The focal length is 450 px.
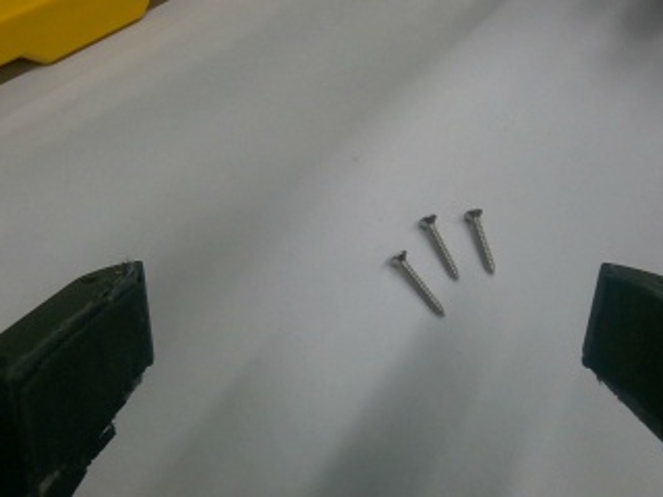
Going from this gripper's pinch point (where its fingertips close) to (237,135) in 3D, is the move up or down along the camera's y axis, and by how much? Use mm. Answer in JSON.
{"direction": "up", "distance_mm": 54}

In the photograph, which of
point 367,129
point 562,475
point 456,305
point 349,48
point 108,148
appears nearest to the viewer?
point 562,475

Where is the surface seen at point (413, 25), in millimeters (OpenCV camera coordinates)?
(45, -122, 245)

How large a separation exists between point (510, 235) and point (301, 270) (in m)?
0.08

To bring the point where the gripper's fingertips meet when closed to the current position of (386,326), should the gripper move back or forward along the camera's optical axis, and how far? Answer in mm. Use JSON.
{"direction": "forward", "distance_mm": 32}

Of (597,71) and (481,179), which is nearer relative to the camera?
(481,179)

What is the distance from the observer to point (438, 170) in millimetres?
186

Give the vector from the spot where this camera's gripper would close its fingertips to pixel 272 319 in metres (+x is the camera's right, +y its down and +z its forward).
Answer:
(-0.027, 0.015, 0.029)

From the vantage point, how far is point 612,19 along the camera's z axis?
10.64 inches

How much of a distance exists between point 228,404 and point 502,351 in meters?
0.09

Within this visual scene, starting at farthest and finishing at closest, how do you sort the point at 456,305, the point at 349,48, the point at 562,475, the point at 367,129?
the point at 349,48, the point at 367,129, the point at 456,305, the point at 562,475

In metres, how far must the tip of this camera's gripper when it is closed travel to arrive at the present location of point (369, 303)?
0.04

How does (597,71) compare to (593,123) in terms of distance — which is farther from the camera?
(597,71)

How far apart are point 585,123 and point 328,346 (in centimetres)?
16.8

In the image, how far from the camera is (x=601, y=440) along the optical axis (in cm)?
13.2

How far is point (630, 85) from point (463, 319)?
17.9 cm

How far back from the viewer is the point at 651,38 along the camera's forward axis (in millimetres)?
263

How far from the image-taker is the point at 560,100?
0.725 feet

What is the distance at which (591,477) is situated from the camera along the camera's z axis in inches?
4.96

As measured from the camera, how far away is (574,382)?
141 millimetres

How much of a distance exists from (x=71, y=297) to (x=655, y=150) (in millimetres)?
241

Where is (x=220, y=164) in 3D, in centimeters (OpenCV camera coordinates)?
(-4.3, -3.3, 17.5)

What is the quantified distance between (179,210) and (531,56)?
0.20m

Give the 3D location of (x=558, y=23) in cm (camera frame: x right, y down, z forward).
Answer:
(13.3, -13.2, 26.2)

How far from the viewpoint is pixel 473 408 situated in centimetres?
13.4

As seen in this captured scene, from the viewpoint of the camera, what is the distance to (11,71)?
18.9 cm

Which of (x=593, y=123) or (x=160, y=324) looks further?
(x=593, y=123)
